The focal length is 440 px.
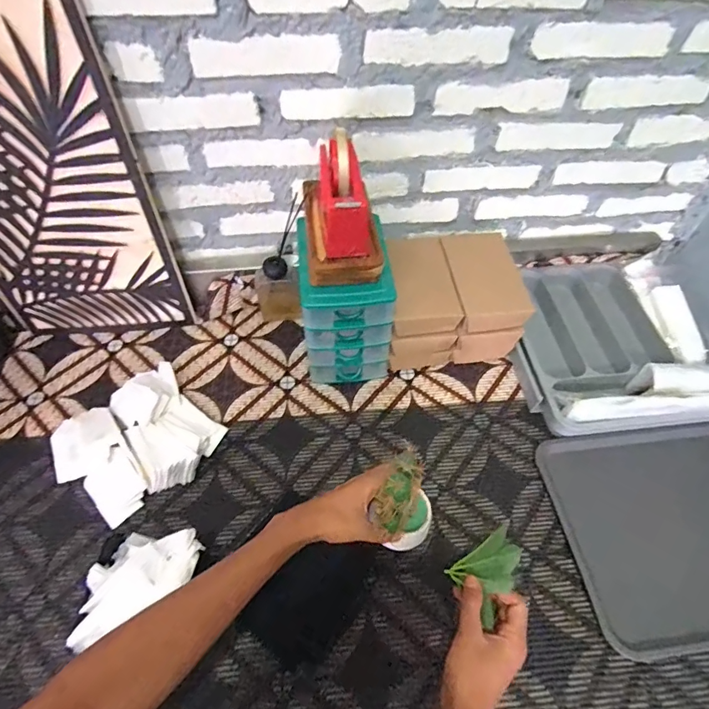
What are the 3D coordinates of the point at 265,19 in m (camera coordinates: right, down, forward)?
(-0.109, -0.408, 0.539)

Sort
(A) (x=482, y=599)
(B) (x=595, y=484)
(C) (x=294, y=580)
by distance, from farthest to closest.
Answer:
(B) (x=595, y=484) > (C) (x=294, y=580) > (A) (x=482, y=599)

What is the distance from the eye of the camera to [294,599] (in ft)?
1.89

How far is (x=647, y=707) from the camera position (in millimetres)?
510

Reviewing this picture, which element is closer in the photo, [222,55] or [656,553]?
[222,55]

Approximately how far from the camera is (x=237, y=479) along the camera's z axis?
2.200 ft

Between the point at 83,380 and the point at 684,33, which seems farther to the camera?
the point at 83,380

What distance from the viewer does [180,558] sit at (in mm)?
517

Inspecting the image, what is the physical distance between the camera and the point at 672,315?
2.585 feet

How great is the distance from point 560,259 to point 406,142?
0.40 metres

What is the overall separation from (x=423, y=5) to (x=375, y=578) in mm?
735

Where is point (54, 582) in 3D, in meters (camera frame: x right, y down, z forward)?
(-0.397, 0.302, 0.585)

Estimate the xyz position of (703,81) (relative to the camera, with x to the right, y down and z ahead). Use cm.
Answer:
(51.6, -40.3, 65.4)

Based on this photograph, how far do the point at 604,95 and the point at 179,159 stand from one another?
647 mm

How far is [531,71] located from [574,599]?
71.6 centimetres

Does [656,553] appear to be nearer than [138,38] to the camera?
No

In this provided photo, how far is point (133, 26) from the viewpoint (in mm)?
542

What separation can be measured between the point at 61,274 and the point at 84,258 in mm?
59

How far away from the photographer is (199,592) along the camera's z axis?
41.7cm

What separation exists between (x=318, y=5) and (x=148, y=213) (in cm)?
37.4

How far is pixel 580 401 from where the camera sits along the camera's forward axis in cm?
66.4

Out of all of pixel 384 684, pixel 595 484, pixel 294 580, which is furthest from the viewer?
pixel 595 484

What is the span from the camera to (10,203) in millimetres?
660
